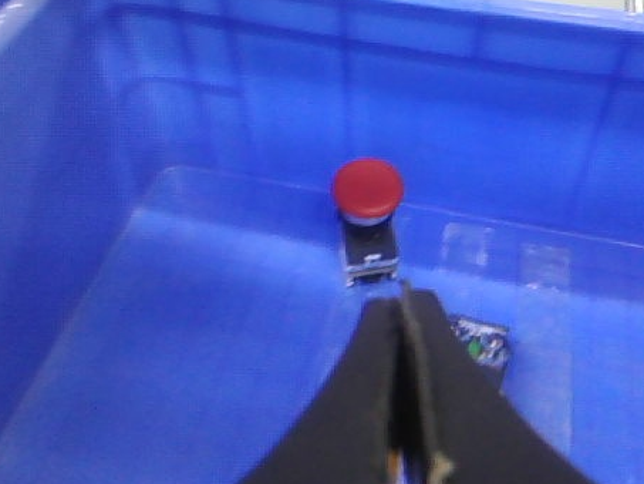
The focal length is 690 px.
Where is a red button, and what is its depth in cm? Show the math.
Pixel: (368, 190)
Edge pixels: (333, 188), (403, 188)
Size in the image = 403 - 333 = 70 px
Actual size ≈ 3.5 cm
Depth = focal length × actual size / size in the image = 690 × 3.5 / 70 = 34.5 cm
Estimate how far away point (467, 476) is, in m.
0.07
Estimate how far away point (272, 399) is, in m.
0.35
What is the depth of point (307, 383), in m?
0.35
